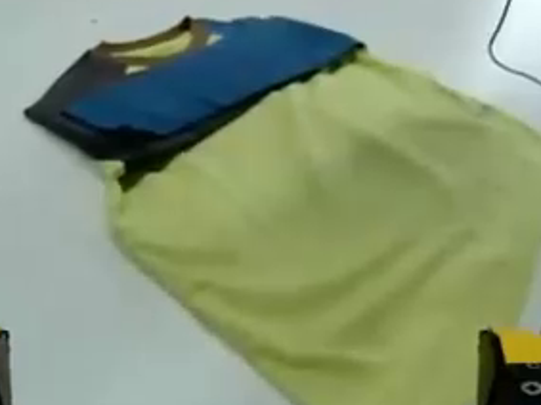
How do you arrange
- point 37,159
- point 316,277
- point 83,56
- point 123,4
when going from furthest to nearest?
point 123,4, point 83,56, point 37,159, point 316,277

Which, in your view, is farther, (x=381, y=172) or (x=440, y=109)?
(x=440, y=109)

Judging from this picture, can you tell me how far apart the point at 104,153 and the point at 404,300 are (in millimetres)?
213

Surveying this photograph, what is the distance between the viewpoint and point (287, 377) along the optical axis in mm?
178

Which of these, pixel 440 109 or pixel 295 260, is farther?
pixel 440 109

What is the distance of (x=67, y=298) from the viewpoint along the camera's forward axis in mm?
193

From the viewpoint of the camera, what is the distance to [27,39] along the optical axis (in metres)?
0.43

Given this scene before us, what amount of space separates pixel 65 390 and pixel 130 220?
0.11m

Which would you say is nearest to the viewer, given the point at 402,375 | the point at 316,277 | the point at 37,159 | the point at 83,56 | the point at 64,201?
the point at 402,375

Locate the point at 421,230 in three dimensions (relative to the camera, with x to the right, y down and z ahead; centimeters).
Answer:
(9.8, 2.0, 25.1)

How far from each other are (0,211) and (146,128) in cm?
12.2

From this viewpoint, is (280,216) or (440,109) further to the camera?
(440,109)

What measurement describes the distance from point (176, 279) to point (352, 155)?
0.16 metres

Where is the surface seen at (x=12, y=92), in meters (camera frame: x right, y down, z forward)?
(-0.256, -0.103, 0.333)

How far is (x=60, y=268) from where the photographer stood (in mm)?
206

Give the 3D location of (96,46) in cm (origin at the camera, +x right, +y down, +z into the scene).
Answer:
(-18.4, -16.1, 37.8)

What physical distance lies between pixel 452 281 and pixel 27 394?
23.5 cm

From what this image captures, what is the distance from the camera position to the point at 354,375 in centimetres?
18.0

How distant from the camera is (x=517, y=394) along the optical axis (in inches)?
2.88

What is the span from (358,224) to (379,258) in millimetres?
29

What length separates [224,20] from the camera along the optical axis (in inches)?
19.65

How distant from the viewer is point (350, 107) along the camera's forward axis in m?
0.35

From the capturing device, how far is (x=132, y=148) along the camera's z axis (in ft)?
0.88
